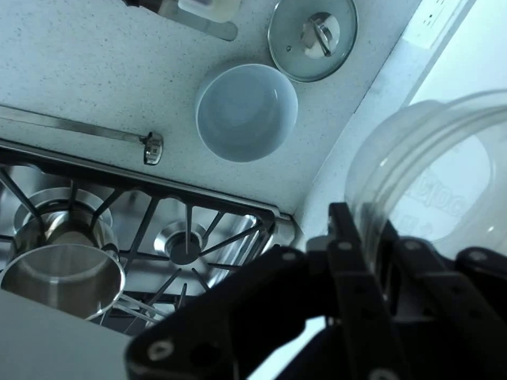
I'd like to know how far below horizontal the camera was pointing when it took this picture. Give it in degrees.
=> 51
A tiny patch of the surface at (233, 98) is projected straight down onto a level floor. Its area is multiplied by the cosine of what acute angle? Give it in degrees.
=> 6
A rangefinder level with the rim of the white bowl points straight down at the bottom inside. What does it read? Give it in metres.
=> 0.05
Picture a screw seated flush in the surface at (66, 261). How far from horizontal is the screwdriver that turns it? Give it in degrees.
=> 85
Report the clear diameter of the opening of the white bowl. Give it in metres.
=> 0.17
